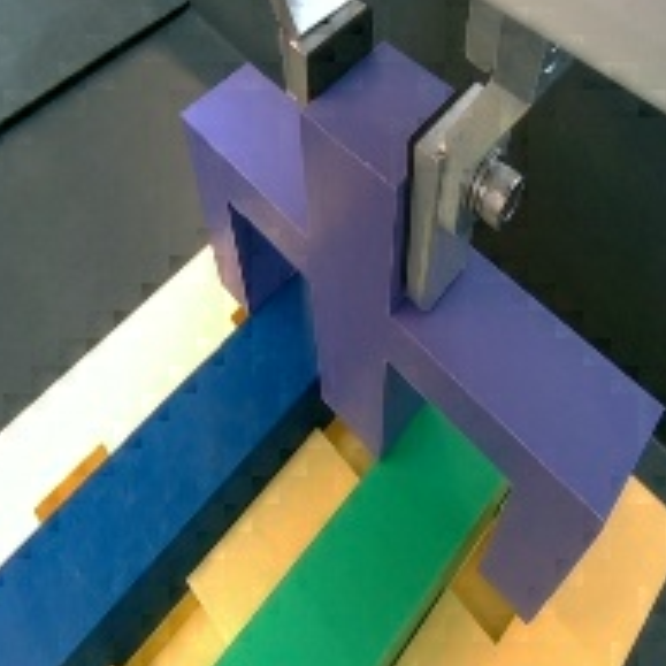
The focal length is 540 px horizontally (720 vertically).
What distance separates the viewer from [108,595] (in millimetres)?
181

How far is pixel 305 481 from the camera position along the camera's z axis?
0.729 feet

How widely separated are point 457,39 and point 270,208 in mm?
171

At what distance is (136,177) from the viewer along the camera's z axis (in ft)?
1.26

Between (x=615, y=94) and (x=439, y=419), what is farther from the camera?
(x=615, y=94)

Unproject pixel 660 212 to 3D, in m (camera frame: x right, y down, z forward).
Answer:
(0.150, -0.042, 0.240)

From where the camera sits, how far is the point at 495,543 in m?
0.16

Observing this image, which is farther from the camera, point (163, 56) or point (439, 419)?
point (163, 56)

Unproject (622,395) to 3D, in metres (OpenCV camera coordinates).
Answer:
(0.074, 0.012, 0.133)

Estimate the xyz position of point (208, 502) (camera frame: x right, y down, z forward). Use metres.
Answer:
(-0.045, 0.046, 0.195)

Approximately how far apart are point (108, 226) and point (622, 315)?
1.039 feet

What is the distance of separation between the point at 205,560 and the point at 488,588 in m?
0.11

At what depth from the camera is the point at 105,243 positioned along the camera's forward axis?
35.8cm

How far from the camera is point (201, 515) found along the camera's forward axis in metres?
0.20

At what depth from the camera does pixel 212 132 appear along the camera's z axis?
0.601ft

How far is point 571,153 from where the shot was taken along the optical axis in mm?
262

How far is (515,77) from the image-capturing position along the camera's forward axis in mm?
105

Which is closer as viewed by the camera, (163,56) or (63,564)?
(63,564)

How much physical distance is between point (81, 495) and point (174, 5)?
1.211 feet

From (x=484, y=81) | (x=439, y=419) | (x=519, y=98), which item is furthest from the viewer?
(x=484, y=81)

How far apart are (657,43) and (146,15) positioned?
46.8 cm

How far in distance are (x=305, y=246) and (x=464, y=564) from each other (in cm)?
12.0

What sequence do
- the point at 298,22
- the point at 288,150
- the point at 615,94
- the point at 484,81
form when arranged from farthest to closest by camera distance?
the point at 484,81 → the point at 615,94 → the point at 288,150 → the point at 298,22
